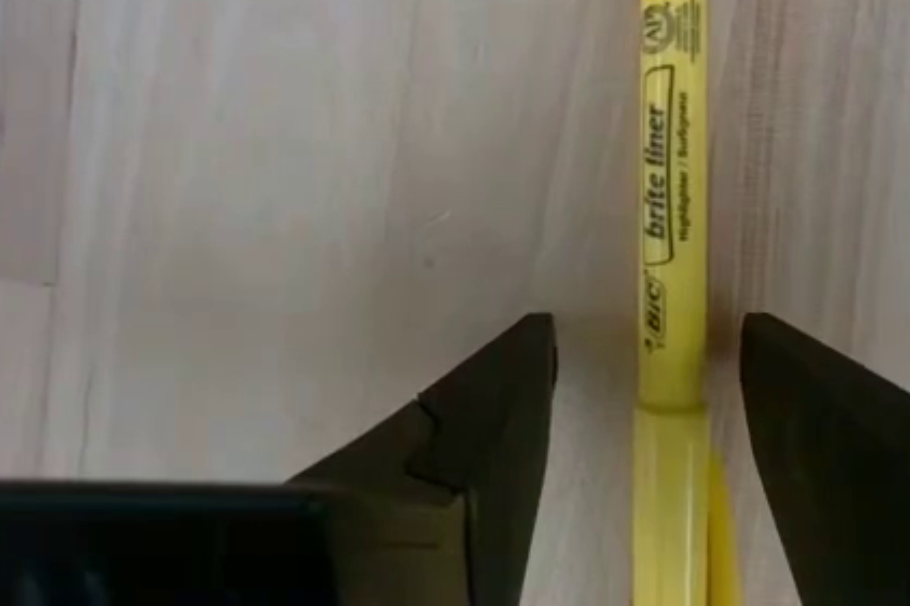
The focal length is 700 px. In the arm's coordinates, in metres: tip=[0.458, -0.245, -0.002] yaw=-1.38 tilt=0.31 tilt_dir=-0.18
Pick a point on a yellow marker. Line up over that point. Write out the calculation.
Yellow marker: at (673, 154)
Spot straight below the gripper: (624, 347)
Gap right in the image ≈ 0.005 m
Gap up in the image ≈ 0.030 m
Image right, in the arm's axes = (cos(yaw), sin(yaw)) = (cos(-1.38), sin(-1.38)) = (0.190, -0.982)
Image up, in the arm's axes = (-sin(yaw), cos(yaw)) = (0.982, 0.190)
Move = gap right * image right + gap up * image up = 0.005 * (0.190, -0.982) + 0.030 * (0.982, 0.190) = (0.030, 0.001) m
Target = tip + move = (0.458, -0.245) + (0.030, 0.001) = (0.488, -0.244) m
Length of the move = sqrt(0.030^2 + 0.001^2) = 0.030 m
Lined up before the move (within 0.02 m)? 0.030 >= 0.02, so no
